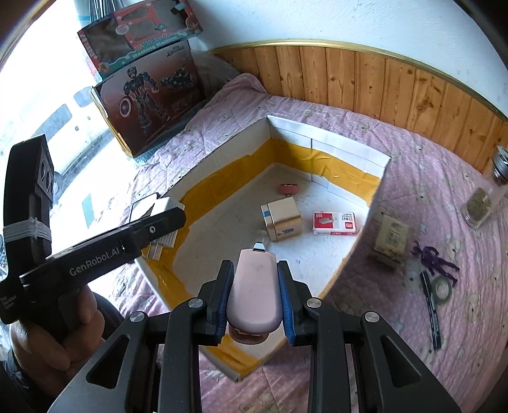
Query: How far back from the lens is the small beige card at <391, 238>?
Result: 23.8 cm
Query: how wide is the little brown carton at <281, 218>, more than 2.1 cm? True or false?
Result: true
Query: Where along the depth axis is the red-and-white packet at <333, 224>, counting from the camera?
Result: 28.3 cm
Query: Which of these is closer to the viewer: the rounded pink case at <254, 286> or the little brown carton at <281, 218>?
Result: the rounded pink case
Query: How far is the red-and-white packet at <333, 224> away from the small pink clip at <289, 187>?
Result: 10.7 cm
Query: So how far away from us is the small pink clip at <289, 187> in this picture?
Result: 34.6 cm
